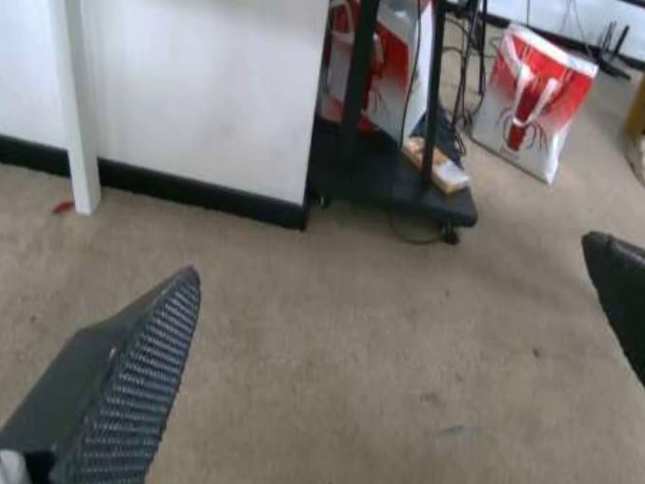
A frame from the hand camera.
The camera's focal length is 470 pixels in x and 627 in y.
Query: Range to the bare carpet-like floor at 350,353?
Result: 0.84 m.
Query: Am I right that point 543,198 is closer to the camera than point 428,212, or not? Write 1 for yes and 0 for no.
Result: 0
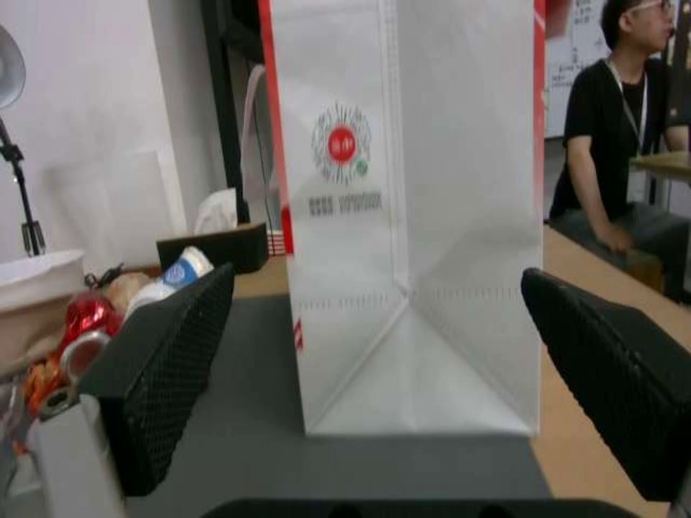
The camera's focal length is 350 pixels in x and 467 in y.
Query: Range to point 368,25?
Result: 0.24 m.
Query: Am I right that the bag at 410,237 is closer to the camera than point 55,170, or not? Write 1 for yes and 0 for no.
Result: 1
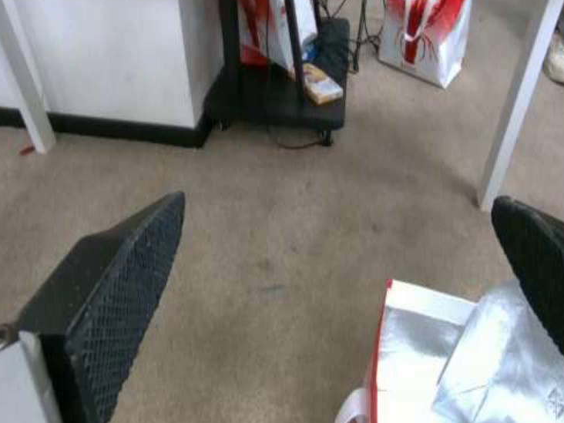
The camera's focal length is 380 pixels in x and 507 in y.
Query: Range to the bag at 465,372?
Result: 0.40 m.
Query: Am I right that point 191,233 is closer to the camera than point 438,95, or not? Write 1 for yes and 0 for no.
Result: 1
